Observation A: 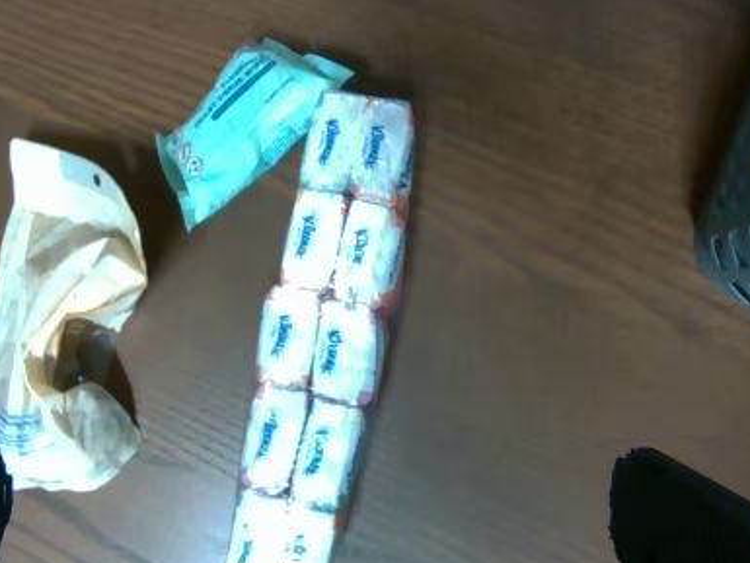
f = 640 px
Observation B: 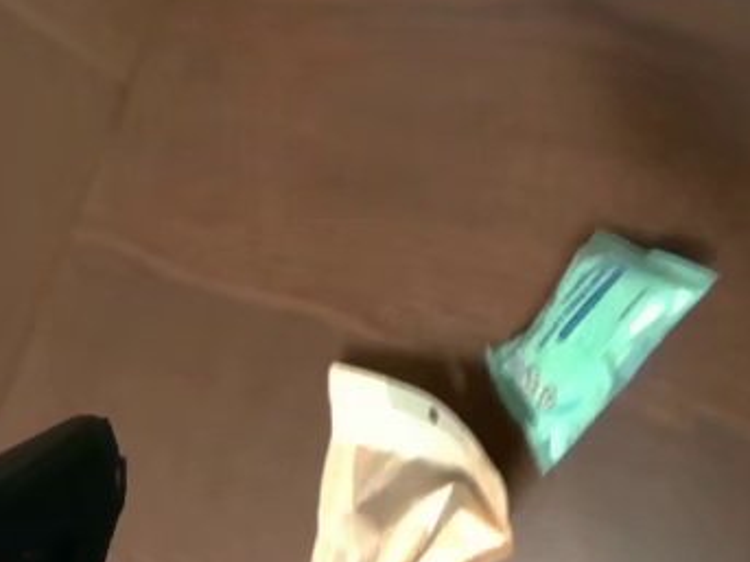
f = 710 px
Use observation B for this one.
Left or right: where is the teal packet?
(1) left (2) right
2
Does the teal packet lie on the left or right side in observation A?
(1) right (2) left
2
